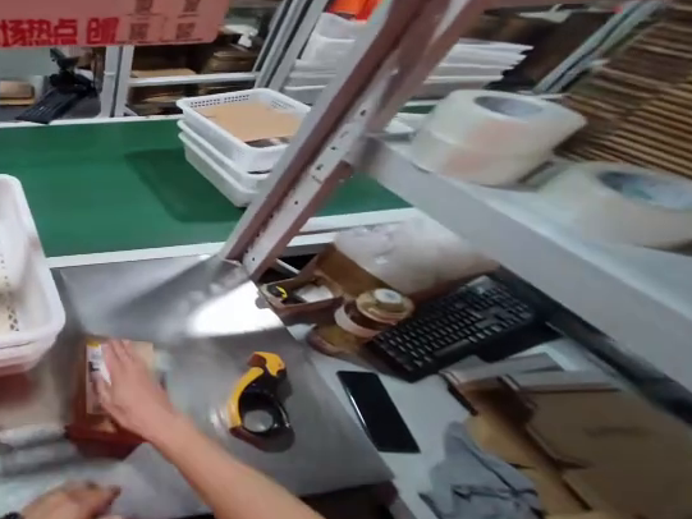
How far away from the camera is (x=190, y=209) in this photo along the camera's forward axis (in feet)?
4.48

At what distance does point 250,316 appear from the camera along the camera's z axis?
107.0 centimetres

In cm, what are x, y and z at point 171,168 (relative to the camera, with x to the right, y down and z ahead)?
(-54.0, -44.8, 151.6)

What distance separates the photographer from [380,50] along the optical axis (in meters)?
0.88

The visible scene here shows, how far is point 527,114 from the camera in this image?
1002 millimetres

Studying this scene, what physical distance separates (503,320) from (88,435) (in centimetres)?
188.3

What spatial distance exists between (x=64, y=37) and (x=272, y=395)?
90.5cm

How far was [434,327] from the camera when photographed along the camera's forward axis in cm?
210.1

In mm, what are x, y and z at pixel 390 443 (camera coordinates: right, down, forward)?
(63, 448, 999)

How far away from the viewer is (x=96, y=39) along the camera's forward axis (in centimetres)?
46.1

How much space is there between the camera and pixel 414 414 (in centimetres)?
109.4

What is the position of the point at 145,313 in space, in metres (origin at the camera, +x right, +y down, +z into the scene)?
(-0.416, 0.196, 0.979)

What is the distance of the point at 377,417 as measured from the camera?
3.374 feet

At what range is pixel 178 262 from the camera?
112.5cm
